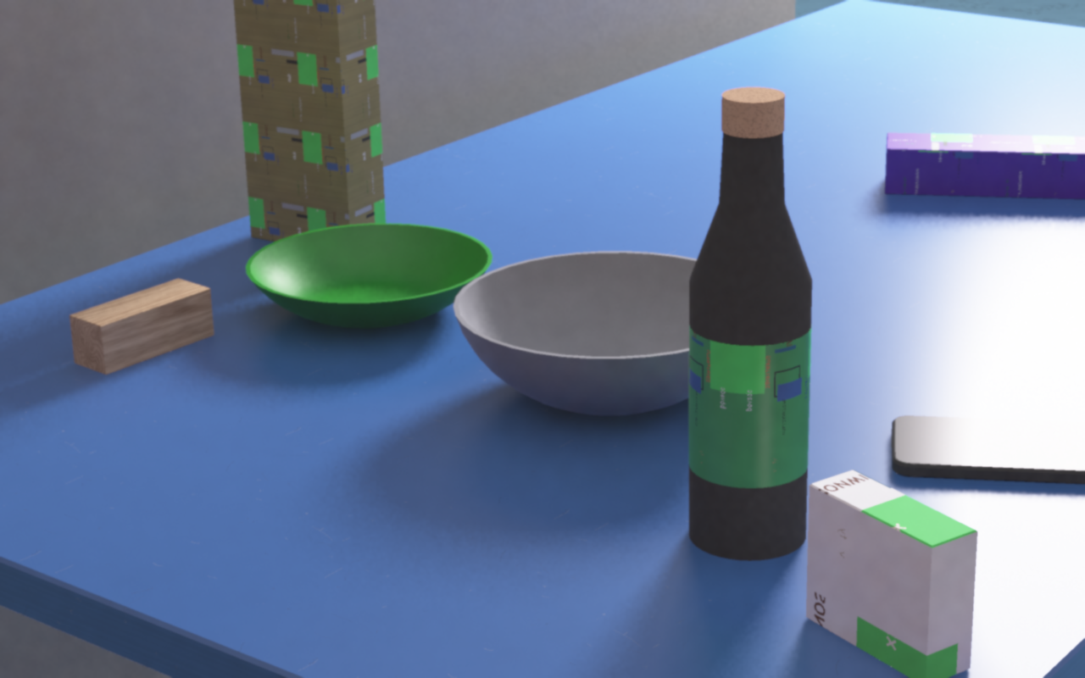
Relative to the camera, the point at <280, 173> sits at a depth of one hundred fifty-three centimetres.
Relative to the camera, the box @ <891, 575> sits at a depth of ninety-five centimetres.
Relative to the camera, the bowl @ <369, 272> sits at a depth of one hundred forty-seven centimetres.
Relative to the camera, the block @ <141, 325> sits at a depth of one hundred thirty-three centimetres.
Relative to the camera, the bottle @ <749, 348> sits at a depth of one hundred three centimetres.
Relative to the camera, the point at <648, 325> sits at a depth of one hundred thirty-three centimetres.
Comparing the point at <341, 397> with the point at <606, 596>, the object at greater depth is the point at <341, 397>.
